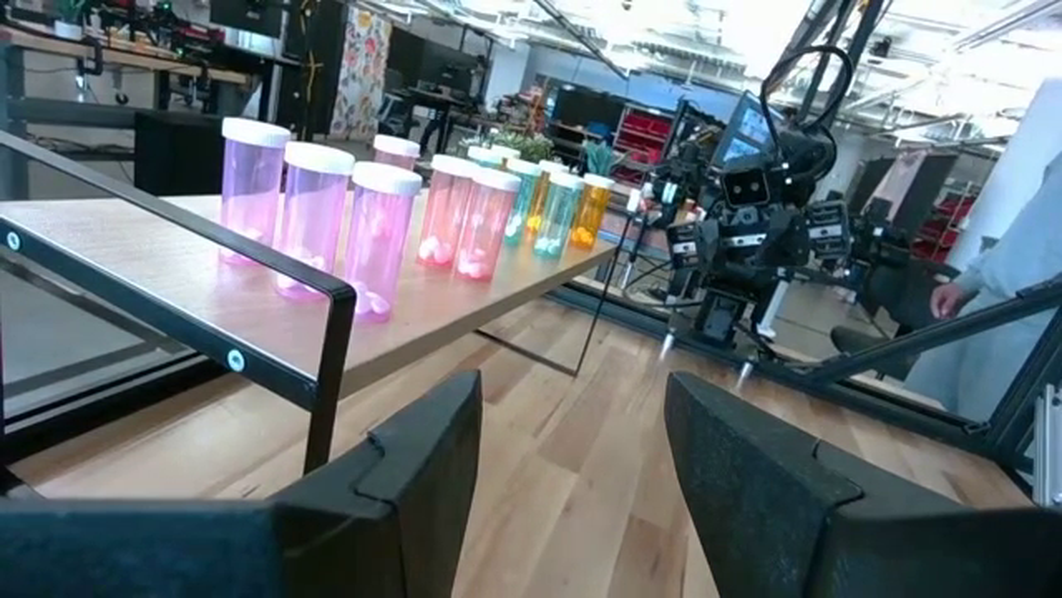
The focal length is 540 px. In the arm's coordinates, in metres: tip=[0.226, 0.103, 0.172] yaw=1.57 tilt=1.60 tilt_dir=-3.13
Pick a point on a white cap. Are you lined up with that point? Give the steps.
White cap: pixel (249, 132)
Spot straight below the gripper: below the image
Offset right in the image ≈ -0.142 m
Offset up in the image ≈ 0.141 m
Image right, in the arm's axes = (cos(yaw), sin(yaw)) = (cos(1.57), sin(1.57)) = (0.001, 1.000)
Image up, in the arm's axes = (-sin(yaw), cos(yaw)) = (-1.000, 0.001)
Move = offset right × image right + offset up × image up = -0.142 × (0.001, 1.000) + 0.141 × (-1.000, 0.001) = (-0.141, -0.142) m
Goal = tip + move = (0.226, 0.103) + (-0.141, -0.142) = (0.085, -0.039) m
Length of the move = √((-0.141)² + (-0.142)²) = 0.200 m
Lined up (within 0.02 m)? 0.200 ≥ 0.02, so no
